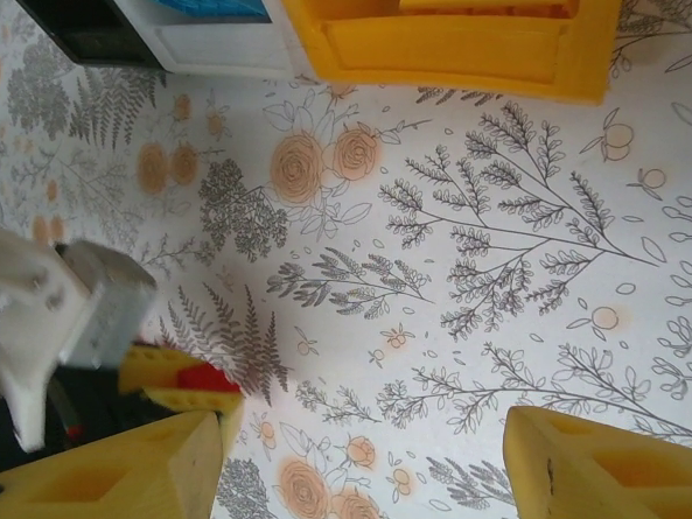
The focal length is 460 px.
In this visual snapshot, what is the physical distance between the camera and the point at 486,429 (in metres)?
0.21

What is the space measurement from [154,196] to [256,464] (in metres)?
0.21

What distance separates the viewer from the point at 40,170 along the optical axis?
18.27 inches

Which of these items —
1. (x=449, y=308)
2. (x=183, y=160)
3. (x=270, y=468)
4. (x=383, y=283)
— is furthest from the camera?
(x=183, y=160)

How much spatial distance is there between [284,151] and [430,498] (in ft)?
0.67

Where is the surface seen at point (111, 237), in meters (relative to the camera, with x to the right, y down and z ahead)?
(-0.200, -0.019, 0.390)

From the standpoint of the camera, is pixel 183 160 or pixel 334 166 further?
pixel 183 160

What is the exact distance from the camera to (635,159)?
164 millimetres

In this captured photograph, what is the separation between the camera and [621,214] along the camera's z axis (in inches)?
6.62

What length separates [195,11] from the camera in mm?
244

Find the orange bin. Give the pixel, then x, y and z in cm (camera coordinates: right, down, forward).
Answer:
(447, 49), at (3.7, -7.5, 16.1)

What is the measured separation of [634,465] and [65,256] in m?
0.19

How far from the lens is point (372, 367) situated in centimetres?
24.1

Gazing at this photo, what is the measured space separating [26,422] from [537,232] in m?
0.22

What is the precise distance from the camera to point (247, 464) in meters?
0.31

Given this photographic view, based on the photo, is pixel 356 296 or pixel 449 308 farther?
pixel 356 296

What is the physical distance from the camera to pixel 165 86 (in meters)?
0.33

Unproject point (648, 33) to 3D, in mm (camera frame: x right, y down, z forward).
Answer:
(108, -81, 158)
